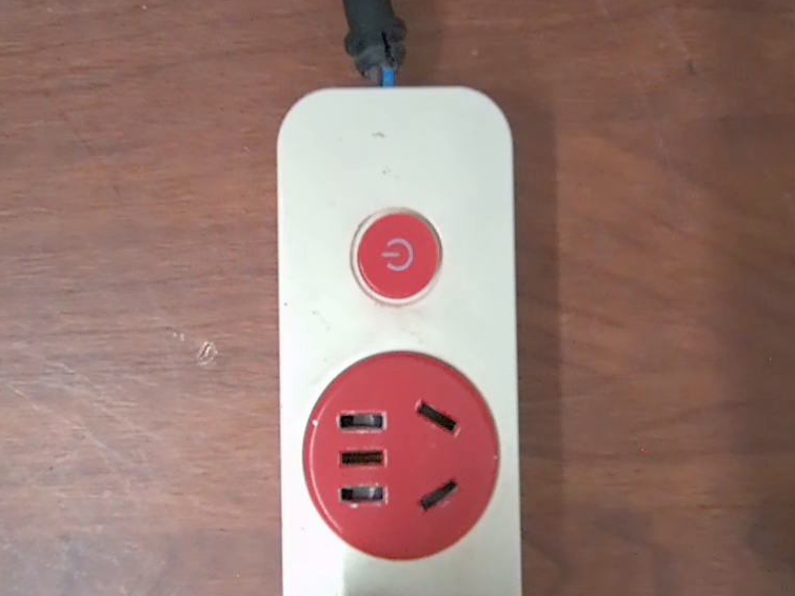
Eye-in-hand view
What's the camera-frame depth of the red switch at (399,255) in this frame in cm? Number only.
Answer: 13.6
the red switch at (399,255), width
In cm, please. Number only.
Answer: 1.6
